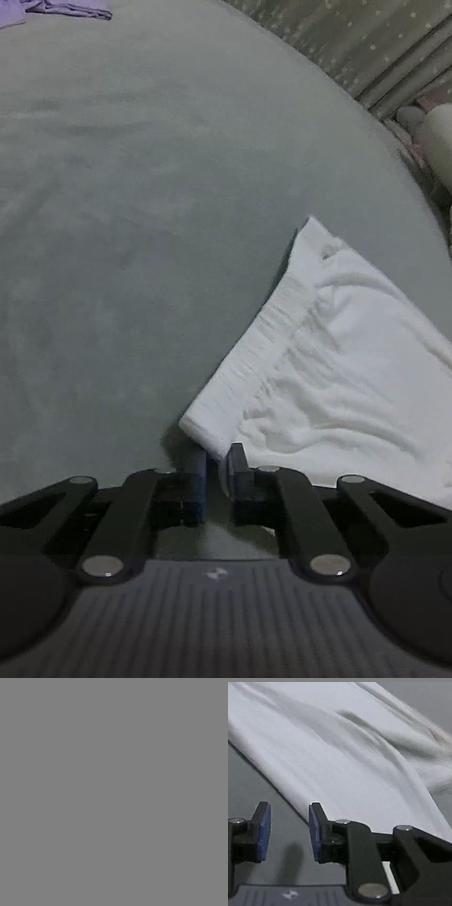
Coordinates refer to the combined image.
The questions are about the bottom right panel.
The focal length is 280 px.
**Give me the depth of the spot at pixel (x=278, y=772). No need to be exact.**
0.22m

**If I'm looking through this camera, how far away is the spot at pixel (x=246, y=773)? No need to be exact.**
0.21m

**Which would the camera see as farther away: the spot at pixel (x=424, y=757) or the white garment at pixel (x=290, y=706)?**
The spot at pixel (x=424, y=757)

